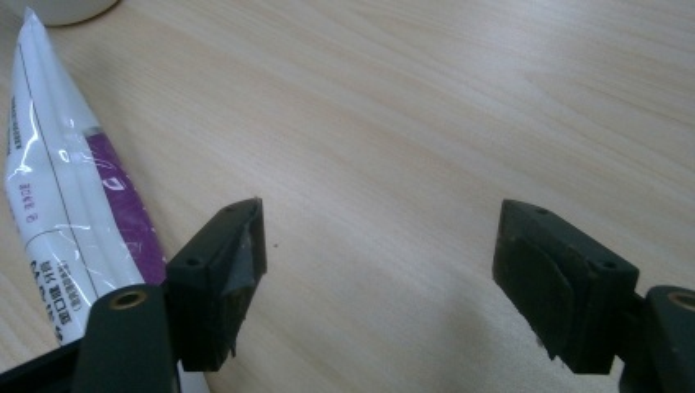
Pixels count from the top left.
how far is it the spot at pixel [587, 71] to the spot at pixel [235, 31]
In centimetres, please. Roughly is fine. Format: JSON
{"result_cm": 18}
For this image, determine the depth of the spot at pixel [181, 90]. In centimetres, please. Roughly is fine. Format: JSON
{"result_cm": 18}
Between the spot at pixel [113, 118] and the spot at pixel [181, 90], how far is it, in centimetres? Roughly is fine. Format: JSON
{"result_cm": 3}
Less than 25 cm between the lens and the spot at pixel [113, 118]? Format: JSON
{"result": true}
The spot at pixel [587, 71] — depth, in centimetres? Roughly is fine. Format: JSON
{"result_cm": 16}
